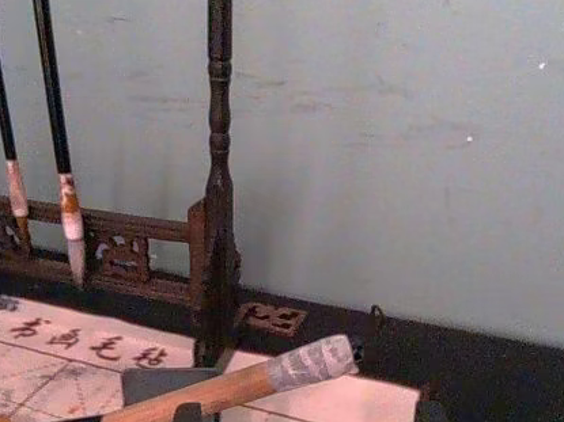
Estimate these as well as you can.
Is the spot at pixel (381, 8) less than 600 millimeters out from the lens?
Yep.
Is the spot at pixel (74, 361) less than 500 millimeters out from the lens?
Yep.
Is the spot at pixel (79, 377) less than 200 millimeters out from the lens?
Nope.
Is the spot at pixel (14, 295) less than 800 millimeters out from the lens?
Yep.
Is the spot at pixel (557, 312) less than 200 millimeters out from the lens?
Nope.
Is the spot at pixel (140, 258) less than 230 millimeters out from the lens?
Nope.
